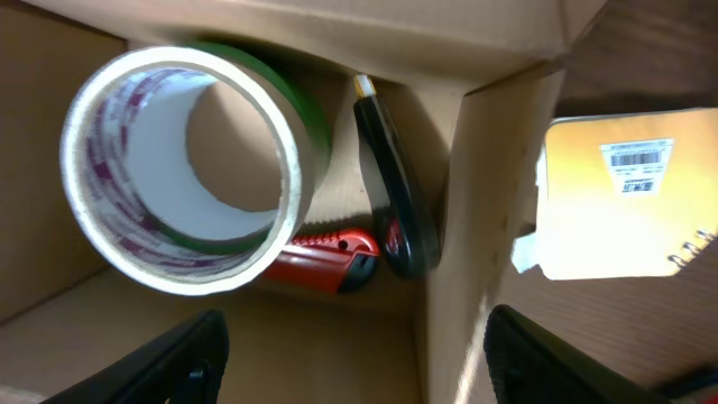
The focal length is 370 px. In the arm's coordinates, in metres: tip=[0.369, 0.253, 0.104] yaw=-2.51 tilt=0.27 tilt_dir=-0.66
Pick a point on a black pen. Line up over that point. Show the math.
Black pen: at (386, 192)
Spot straight below the gripper: (371, 234)
Gap right in the picture ≈ 0.008 m
Gap up in the picture ≈ 0.026 m
Picture right, in the arm's axes = (cos(yaw), sin(yaw)) = (cos(-2.51), sin(-2.51)) = (-0.807, -0.590)
Picture up, in the arm's axes = (-sin(yaw), cos(yaw)) = (0.590, -0.807)
Move = gap right × picture right + gap up × picture up = 0.008 × (-0.807, -0.590) + 0.026 × (0.590, -0.807) = (0.009, -0.026) m
Target = tip + move = (0.369, 0.253) + (0.009, -0.026) = (0.378, 0.227) m
Distance to move = √(0.009² + (-0.026)²) = 0.028 m
Already lined up (within 0.02 m)? 0.028 ≥ 0.02, so no
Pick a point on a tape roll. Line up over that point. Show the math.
Tape roll: at (184, 168)
Spot straight below the gripper: (371, 234)
Gap right in the picture ≈ -0.102 m
Gap up in the picture ≈ 0.034 m
Picture right, in the arm's axes = (cos(yaw), sin(yaw)) = (cos(-2.51), sin(-2.51)) = (-0.807, -0.590)
Picture up, in the arm's axes = (-sin(yaw), cos(yaw)) = (0.590, -0.807)
Move = gap right × picture right + gap up × picture up = -0.102 × (-0.807, -0.590) + 0.034 × (0.590, -0.807) = (0.102, 0.033) m
Target = tip + move = (0.369, 0.253) + (0.102, 0.033) = (0.471, 0.286) m
Distance to move = √(0.102² + 0.033²) = 0.107 m
Already lined up (within 0.02 m)? 0.107 ≥ 0.02, so no
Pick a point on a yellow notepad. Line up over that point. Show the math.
Yellow notepad: at (623, 202)
Spot straight below the gripper: (371, 234)
Gap right in the picture ≈ 0.121 m
Gap up in the picture ≈ 0.020 m
Picture right, in the arm's axes = (cos(yaw), sin(yaw)) = (cos(-2.51), sin(-2.51)) = (-0.807, -0.590)
Picture up, in the arm's axes = (-sin(yaw), cos(yaw)) = (0.590, -0.807)
Move = gap right × picture right + gap up × picture up = 0.121 × (-0.807, -0.590) + 0.020 × (0.590, -0.807) = (-0.086, -0.088) m
Target = tip + move = (0.369, 0.253) + (-0.086, -0.088) = (0.283, 0.165) m
Distance to move = √((-0.086)² + (-0.088)²) = 0.123 m
Already lined up (within 0.02 m)? 0.123 ≥ 0.02, so no
